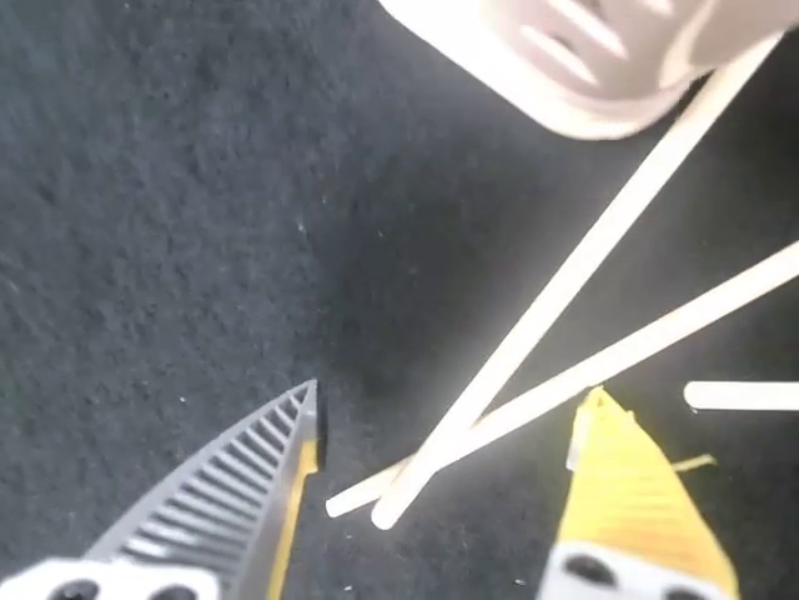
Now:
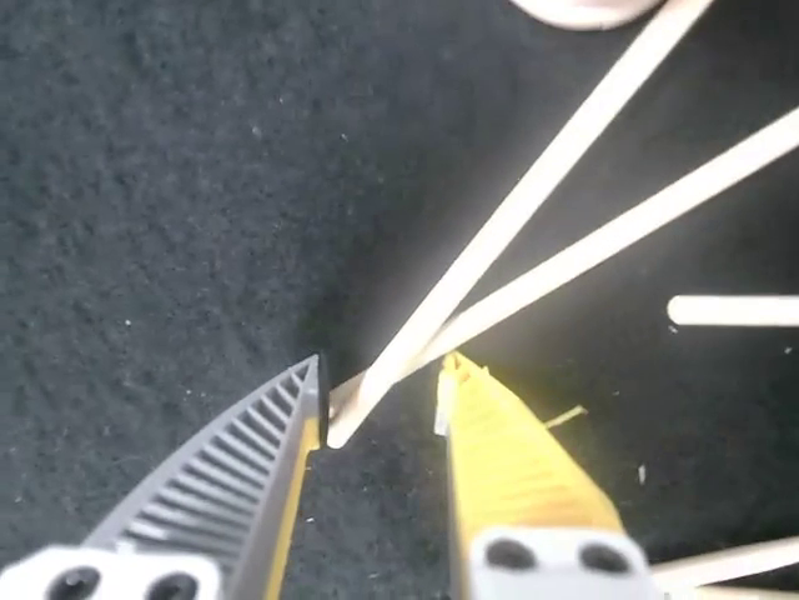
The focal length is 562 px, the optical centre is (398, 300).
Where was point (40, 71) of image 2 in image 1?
[109, 178]
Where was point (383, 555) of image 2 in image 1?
out of view
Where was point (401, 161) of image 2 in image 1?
[433, 254]
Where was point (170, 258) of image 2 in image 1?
[222, 340]
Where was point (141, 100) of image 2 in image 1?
[199, 202]
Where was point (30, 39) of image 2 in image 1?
[100, 149]
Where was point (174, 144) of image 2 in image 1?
[228, 240]
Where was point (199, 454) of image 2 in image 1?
on the gripper
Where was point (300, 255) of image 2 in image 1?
[340, 338]
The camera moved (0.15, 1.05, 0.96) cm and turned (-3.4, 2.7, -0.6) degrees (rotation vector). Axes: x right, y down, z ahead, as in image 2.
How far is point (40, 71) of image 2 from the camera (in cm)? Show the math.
In image 1: (109, 178)
Lens distortion: small
Corrected for the turn = (109, 178) rotated by (3.4, -2.7, 0.6) degrees = (71, 136)
Parallax in y = 136 − 71 = 65 px
Pixels from centre = 136 − 300 = -164 px
Depth = (focal length × move down − pixels from centre × move ahead) / parallax = (562 × 1.05 − (-164) × 0.96) / 65 = (590.1 − (-157.44)) / 65 = 747.54 / 65 = 11.5 cm
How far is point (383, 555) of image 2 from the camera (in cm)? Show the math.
In image 1: out of view, so can't triangulate
Depth ≈ 14.1 cm
